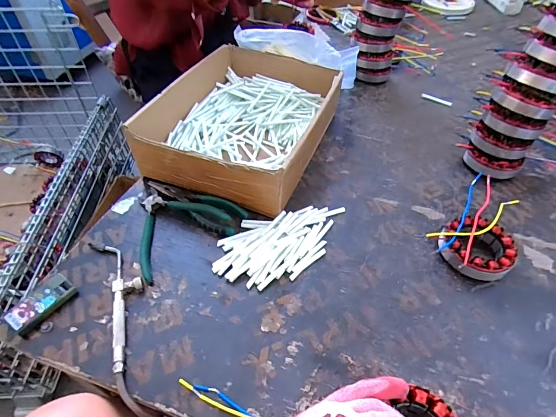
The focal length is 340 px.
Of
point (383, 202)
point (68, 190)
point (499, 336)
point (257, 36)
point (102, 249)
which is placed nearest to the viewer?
point (499, 336)

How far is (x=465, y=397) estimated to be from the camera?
338mm

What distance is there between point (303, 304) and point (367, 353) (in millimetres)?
86

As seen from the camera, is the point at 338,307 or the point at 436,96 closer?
the point at 338,307

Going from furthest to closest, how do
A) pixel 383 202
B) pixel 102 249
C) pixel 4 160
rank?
pixel 4 160, pixel 383 202, pixel 102 249

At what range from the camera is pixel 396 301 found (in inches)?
15.98

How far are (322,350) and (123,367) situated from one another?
20.3 cm

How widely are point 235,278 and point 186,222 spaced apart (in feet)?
0.372

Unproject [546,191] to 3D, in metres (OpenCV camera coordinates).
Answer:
(0.430, -0.027, 0.549)

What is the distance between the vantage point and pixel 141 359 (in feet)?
1.155

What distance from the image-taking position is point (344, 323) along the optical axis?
38.5 centimetres

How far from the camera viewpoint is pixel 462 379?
13.76 inches

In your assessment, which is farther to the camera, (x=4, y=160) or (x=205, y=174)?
(x=4, y=160)

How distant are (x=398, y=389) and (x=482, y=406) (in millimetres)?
106

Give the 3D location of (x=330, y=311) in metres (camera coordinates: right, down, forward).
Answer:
(0.060, 0.118, 0.395)

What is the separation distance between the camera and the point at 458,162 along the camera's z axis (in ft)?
1.931

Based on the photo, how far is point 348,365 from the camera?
1.167 feet

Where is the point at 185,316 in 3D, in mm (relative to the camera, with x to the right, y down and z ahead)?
(-104, 122, 387)

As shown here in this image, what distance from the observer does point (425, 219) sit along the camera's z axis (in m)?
0.495

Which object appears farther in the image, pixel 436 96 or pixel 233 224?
pixel 436 96

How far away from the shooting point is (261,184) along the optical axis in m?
0.441

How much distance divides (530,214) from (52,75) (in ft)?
4.013

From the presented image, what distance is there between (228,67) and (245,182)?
1.082 ft
